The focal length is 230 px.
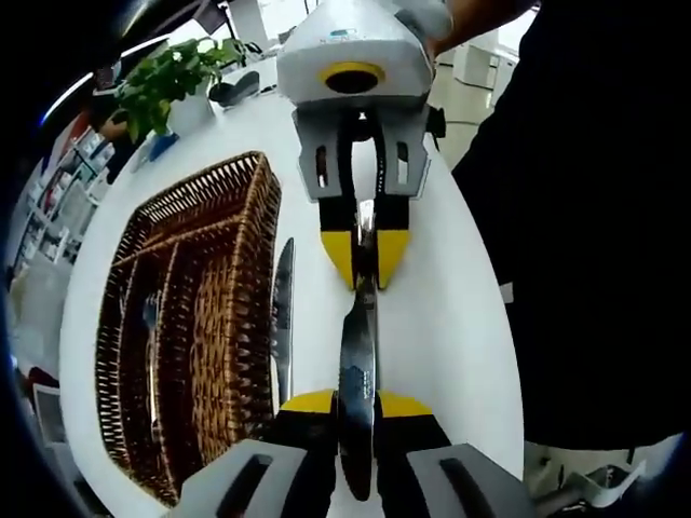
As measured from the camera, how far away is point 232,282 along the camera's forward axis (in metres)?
0.131

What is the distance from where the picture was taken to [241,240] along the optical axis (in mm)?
145

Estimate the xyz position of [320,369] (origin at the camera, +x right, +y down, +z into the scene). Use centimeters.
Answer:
(-2.9, 6.5, 15.6)

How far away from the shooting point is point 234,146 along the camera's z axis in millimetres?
301

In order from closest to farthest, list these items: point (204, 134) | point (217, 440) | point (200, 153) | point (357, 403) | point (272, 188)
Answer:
point (357, 403)
point (217, 440)
point (272, 188)
point (200, 153)
point (204, 134)

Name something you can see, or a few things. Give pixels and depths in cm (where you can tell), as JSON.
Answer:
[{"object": "potted plant", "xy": [162, 86]}, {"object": "steel utensil", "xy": [356, 345]}, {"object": "wicker basket", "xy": [232, 324], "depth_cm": 12.3}, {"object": "serrated knife", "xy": [283, 318], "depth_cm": 17.3}]

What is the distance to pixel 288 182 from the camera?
0.779ft

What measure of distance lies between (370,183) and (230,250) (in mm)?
156

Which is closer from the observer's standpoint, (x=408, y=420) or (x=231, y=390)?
(x=408, y=420)

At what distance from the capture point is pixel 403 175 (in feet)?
0.421

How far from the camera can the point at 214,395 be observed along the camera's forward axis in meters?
0.145

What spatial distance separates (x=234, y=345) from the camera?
0.120m

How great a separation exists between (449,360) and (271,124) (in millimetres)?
438

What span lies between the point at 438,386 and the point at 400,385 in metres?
0.029

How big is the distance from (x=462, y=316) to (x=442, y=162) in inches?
7.26

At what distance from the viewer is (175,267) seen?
0.512 ft

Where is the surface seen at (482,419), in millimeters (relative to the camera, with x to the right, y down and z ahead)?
(91, 103, 129)

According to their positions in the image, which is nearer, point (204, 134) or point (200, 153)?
point (200, 153)
